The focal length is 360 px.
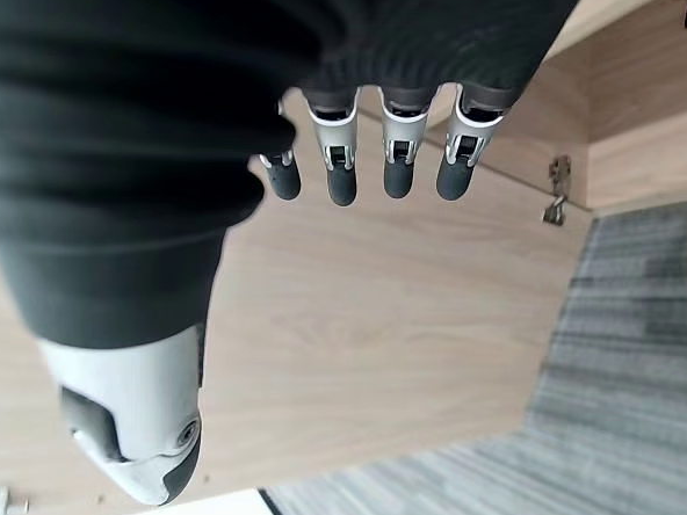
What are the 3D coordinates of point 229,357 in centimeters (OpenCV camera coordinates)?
(-11.3, 9.9, 35.1)

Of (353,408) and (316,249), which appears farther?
(353,408)

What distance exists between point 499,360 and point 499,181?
291mm

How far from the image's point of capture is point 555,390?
2.228 feet

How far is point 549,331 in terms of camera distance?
66.4 cm

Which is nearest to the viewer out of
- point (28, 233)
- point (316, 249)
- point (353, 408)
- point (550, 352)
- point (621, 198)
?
point (28, 233)

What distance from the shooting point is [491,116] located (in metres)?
0.114

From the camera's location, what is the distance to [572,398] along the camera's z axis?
65.5 cm

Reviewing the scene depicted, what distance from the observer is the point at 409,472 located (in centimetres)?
92.9

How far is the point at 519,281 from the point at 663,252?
22.2 cm

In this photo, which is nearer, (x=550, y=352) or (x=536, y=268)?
(x=536, y=268)

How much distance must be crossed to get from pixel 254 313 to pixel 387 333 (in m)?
0.179

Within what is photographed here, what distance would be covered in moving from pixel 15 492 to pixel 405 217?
1.460 ft

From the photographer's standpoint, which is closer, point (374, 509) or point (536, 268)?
point (536, 268)

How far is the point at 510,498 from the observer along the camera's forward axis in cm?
71.7

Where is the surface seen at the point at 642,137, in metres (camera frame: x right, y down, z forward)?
(0.441, -0.176, 0.574)

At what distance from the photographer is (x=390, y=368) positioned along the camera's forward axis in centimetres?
47.3

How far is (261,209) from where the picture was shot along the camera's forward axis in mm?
336

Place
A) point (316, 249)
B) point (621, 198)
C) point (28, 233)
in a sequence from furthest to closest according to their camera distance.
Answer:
point (621, 198)
point (316, 249)
point (28, 233)

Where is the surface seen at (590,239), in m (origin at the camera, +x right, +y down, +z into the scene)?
(0.431, -0.030, 0.668)

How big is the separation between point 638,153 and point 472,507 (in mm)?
742

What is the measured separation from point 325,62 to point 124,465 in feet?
0.247

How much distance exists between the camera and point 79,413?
0.163 ft
